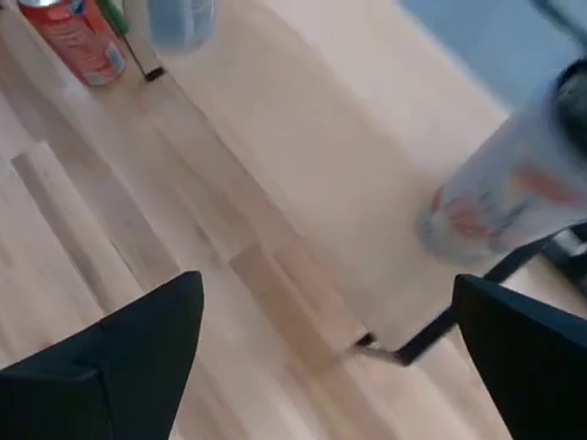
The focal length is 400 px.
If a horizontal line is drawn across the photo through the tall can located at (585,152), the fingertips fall below it.
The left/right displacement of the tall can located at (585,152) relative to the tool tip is 8.9 centimeters right.
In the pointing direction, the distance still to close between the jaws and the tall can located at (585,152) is 4.1 centimeters.
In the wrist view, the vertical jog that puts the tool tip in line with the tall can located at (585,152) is 2.9 centimeters up.
